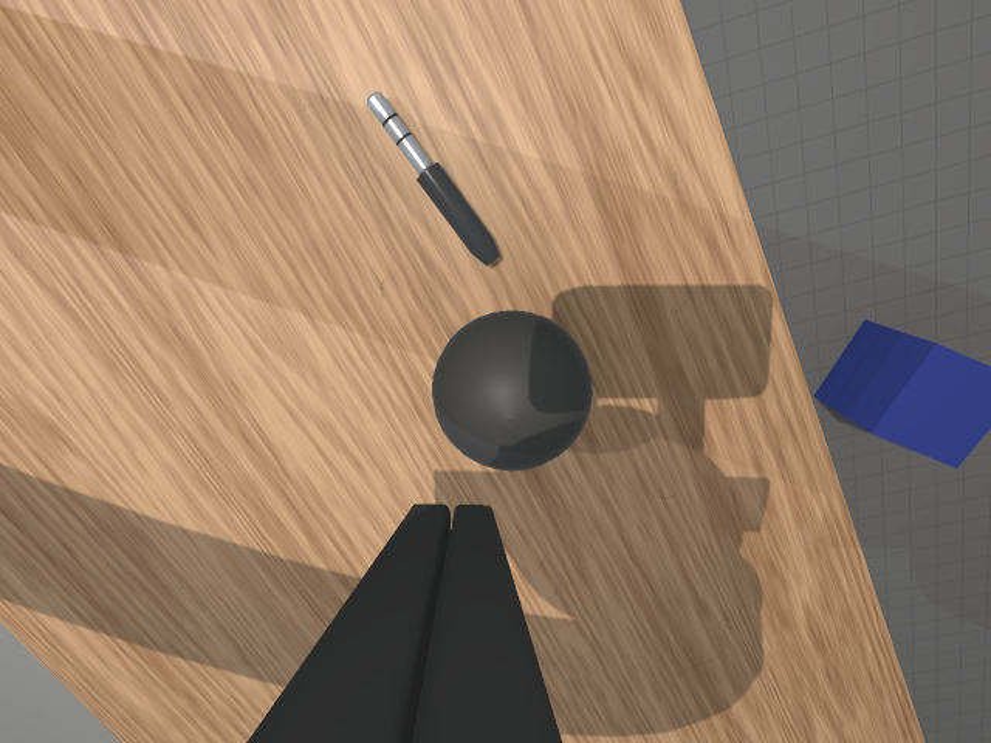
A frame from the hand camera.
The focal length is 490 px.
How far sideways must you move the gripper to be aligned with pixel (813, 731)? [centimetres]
right 17.3
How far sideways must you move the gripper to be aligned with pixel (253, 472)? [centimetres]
left 10.7
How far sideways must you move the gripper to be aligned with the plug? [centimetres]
left 1.6
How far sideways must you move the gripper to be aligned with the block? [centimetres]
right 14.4
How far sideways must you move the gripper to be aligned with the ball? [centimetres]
right 1.1
